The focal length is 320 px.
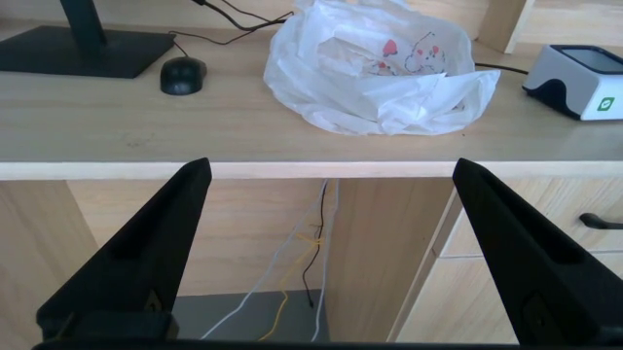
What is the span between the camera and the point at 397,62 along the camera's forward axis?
0.502m

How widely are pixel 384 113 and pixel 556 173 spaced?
0.219m

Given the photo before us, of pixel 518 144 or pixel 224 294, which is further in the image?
pixel 224 294

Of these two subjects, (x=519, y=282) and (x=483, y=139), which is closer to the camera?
(x=519, y=282)

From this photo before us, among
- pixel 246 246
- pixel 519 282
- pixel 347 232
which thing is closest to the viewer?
pixel 519 282

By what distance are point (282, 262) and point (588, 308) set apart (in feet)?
3.476

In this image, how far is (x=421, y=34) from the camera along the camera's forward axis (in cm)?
47.2

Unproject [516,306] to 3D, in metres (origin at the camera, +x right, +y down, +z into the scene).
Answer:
(0.060, 0.035, 0.091)

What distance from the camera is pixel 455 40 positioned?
404mm

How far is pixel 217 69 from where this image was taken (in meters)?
0.479

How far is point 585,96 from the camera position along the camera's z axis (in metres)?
0.391

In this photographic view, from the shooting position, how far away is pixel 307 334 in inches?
42.90

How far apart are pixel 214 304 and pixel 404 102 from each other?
1.099 m

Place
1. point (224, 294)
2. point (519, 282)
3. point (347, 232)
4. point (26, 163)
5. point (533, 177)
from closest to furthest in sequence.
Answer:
point (519, 282)
point (26, 163)
point (533, 177)
point (347, 232)
point (224, 294)

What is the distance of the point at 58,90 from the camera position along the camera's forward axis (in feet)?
1.279

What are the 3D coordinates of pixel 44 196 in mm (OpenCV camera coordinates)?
(-636, 30, 767)

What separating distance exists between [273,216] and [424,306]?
578mm

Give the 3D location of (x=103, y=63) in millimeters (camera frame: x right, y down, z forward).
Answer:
(-289, -171, 448)

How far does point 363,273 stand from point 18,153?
605 millimetres

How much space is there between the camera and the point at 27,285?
0.735m

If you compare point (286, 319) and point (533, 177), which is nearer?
point (533, 177)

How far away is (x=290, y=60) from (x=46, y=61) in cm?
35.9

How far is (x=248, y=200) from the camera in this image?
3.034 ft
